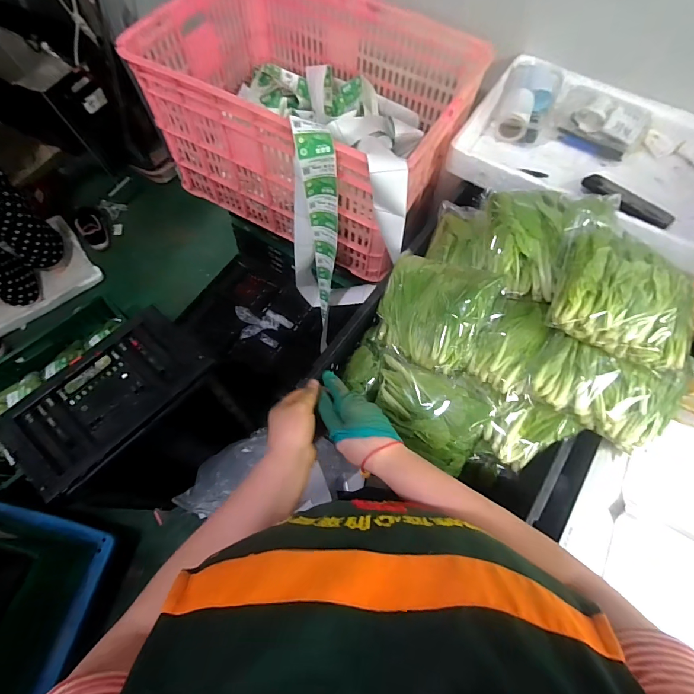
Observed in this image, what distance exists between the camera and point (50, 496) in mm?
721

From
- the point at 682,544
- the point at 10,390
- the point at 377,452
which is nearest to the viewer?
the point at 377,452

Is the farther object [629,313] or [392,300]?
[392,300]

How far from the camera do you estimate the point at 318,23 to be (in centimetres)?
89.7

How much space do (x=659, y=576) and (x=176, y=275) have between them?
1748 millimetres

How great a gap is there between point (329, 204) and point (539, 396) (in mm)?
488

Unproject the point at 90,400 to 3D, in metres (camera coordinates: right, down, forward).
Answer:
(-0.551, 0.116, 0.829)

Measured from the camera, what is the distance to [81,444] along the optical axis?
0.793 meters

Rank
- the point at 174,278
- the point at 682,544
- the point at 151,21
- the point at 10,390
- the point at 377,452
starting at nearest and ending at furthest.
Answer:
1. the point at 377,452
2. the point at 682,544
3. the point at 151,21
4. the point at 10,390
5. the point at 174,278

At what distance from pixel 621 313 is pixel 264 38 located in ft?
3.381

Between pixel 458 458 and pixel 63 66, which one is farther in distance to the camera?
pixel 63 66

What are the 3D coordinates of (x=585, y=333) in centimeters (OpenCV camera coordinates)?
(33.1, -1.7, 52.9)

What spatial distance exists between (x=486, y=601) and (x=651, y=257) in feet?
1.877

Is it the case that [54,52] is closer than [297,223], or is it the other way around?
[297,223]

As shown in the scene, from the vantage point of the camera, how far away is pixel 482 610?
0.204 meters

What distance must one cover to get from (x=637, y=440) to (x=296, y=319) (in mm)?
1077

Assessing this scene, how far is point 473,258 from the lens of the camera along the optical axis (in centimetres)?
66.9

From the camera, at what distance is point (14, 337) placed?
4.911 ft

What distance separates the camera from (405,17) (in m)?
0.813

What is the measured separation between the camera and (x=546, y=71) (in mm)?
811

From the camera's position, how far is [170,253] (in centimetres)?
171.6

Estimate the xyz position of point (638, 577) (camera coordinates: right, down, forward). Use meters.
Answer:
(0.394, 0.311, 0.499)

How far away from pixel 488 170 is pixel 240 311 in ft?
3.057
